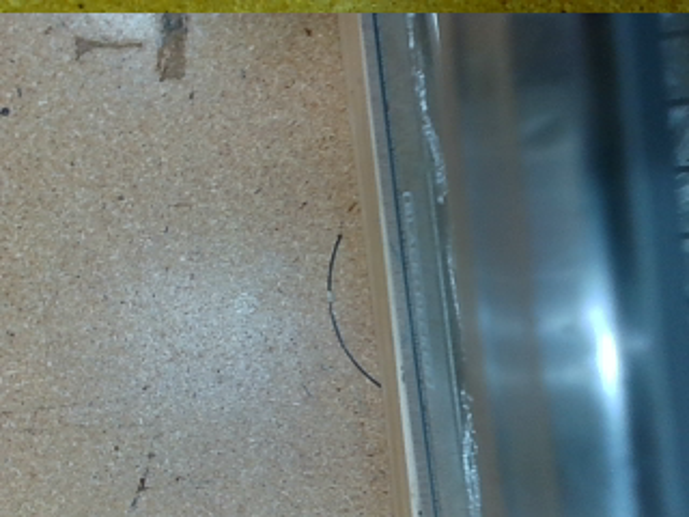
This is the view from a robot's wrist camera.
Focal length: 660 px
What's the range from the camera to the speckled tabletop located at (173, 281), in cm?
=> I'd say 29.8 centimeters.
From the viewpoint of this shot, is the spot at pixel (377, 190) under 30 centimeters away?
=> yes
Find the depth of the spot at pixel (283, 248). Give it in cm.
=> Estimated at 30.3 centimeters.
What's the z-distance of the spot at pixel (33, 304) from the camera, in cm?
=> It's 29.2 centimeters away.
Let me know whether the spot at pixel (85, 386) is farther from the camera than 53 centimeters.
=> no
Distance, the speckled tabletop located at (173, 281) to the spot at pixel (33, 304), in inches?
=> Looks like 2.4 inches.
